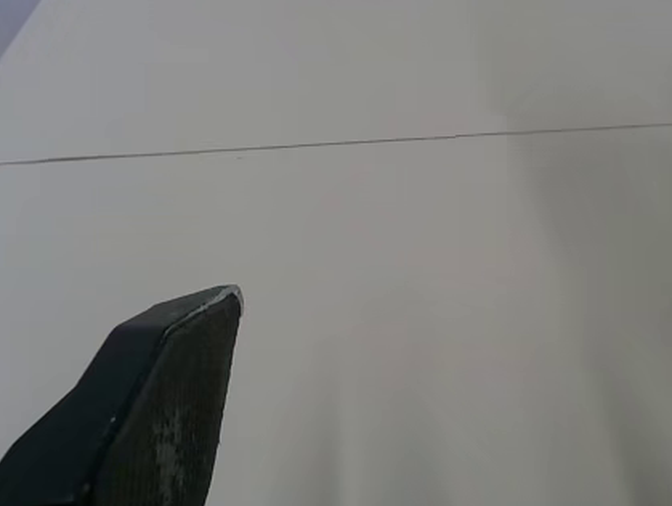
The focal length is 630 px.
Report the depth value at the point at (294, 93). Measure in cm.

Approx. 28.9 cm.

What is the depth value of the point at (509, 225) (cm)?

Approx. 22.0 cm.

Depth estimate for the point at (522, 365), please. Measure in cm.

Approx. 18.0 cm.

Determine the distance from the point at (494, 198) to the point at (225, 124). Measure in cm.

Approx. 12.1 cm.

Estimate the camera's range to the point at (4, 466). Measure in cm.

Approx. 6.3 cm.

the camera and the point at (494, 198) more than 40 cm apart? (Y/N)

N.

